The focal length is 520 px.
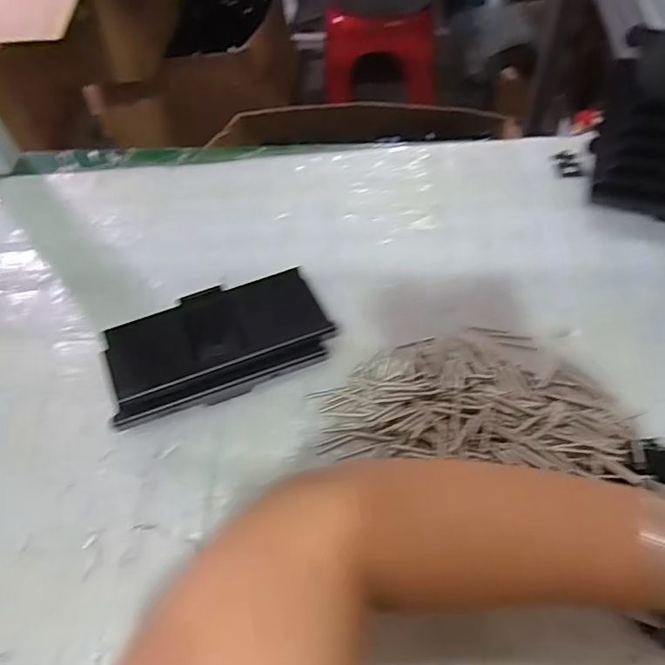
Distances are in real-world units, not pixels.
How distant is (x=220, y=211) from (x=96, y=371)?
0.632 ft

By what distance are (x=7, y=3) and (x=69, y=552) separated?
1208 mm

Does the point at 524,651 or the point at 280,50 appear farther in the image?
the point at 280,50

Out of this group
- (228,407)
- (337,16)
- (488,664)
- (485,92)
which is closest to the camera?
(488,664)

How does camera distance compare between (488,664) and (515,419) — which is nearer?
(488,664)

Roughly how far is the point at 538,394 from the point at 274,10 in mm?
1498

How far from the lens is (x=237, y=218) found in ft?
1.69

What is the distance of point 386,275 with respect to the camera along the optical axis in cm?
47.2

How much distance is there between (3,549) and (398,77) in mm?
1461

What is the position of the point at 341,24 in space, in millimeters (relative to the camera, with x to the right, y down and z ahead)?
(24, -824, 1404)

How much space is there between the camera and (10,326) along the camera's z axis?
1.541 ft

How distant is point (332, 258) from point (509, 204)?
182 mm

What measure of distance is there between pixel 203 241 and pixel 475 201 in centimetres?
27.0

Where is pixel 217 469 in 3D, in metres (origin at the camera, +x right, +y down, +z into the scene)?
(-0.085, 0.101, 0.385)

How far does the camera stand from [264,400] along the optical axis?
0.41m

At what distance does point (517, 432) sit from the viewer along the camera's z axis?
0.36 meters

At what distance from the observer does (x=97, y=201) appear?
0.54 m

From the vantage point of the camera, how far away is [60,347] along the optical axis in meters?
0.45

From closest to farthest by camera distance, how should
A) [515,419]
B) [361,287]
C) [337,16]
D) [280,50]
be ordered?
[515,419]
[361,287]
[337,16]
[280,50]

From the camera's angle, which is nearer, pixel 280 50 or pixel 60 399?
pixel 60 399

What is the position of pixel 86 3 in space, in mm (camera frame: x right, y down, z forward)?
(-515, -690, 1098)

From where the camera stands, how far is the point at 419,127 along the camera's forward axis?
101.4 centimetres

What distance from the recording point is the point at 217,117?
57.77 inches
